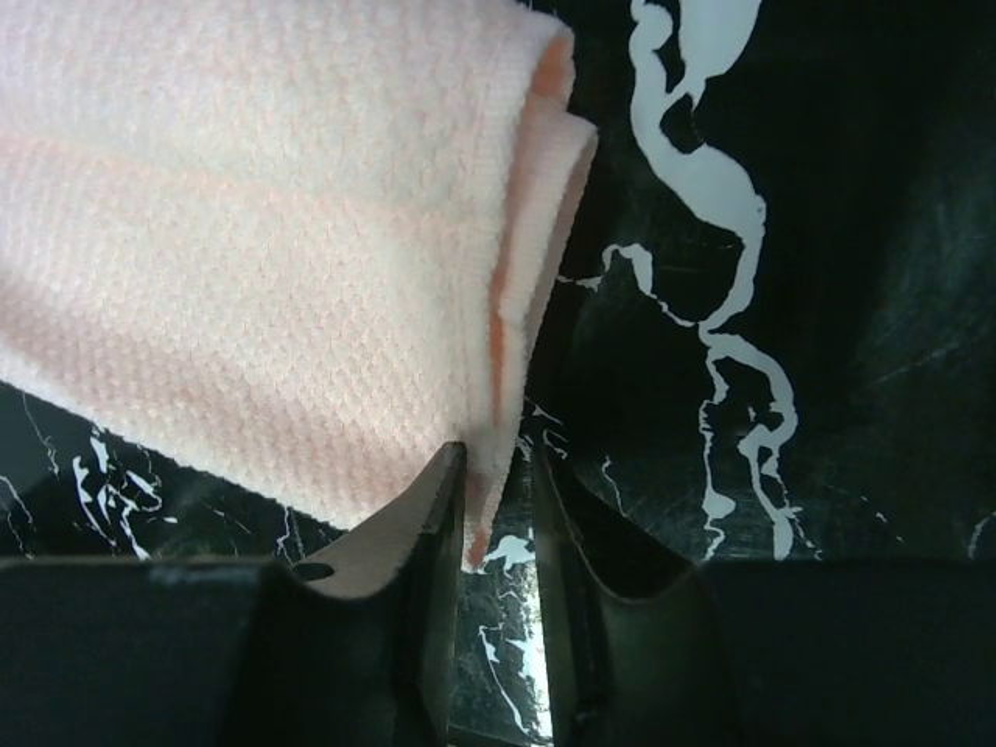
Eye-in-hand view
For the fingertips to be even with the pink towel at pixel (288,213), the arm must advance 3 centimeters.
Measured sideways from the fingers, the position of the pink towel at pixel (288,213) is 5 centimeters to the left.
